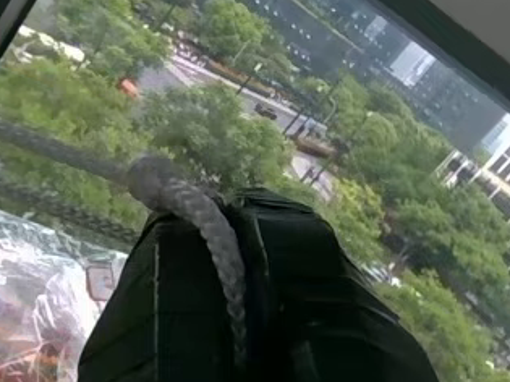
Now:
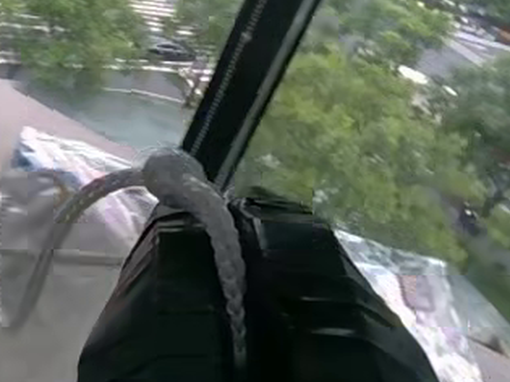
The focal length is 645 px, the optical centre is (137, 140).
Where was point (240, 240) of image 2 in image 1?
on the gripper
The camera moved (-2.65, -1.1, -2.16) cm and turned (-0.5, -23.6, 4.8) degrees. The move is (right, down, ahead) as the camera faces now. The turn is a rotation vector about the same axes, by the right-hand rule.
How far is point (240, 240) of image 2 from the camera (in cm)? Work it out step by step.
Same point in image 1: it moves with the camera, so can't triangulate
Estimated depth ≈ 7.6 cm
